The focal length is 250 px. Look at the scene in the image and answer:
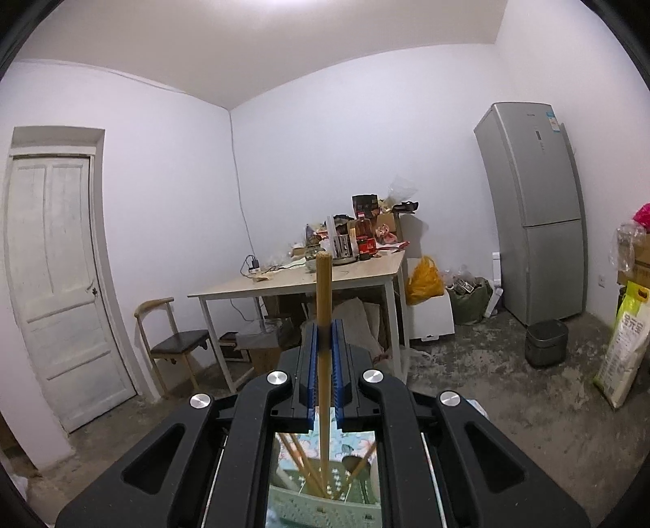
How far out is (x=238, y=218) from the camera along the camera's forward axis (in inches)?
102.81

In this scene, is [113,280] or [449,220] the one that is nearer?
[113,280]

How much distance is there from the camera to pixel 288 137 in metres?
2.35

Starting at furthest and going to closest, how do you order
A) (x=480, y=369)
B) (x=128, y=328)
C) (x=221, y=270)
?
(x=221, y=270) → (x=128, y=328) → (x=480, y=369)

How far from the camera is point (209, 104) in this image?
2.25 metres

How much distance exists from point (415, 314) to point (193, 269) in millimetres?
1836

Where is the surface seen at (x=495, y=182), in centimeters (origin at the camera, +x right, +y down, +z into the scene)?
(141.0, -69.8, 159.2)

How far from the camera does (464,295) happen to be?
5.560 feet

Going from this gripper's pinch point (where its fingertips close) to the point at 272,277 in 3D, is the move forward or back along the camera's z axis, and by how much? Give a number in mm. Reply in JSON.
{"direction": "forward", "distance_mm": 1285}

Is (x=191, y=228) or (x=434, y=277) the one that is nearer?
(x=434, y=277)

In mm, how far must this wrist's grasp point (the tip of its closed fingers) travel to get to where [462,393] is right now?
1315

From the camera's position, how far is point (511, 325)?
1.49 metres

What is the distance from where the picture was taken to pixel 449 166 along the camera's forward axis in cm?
186.4

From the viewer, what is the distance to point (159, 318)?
1.56 meters

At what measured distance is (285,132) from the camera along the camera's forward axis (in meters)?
2.35

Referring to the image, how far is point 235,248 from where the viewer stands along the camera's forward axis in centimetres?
251.3

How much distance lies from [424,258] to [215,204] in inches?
80.07

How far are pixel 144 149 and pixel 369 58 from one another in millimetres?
2346

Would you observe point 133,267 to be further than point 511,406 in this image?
Yes

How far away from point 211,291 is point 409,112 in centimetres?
221.7

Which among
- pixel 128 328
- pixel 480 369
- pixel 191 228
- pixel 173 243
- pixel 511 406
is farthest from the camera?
pixel 191 228

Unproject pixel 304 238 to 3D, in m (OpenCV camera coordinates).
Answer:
(-0.152, -0.274, 2.238)

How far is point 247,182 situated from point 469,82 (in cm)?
261.2

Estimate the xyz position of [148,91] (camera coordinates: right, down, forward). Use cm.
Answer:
(-163.3, -166.8, 147.5)

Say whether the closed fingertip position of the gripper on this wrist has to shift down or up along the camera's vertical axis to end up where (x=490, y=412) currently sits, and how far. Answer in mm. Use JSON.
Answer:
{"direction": "down", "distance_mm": 631}

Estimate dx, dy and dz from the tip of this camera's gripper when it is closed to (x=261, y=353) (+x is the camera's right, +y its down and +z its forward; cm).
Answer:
(-37.2, 49.1, 132.6)

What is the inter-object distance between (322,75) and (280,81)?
0.52m
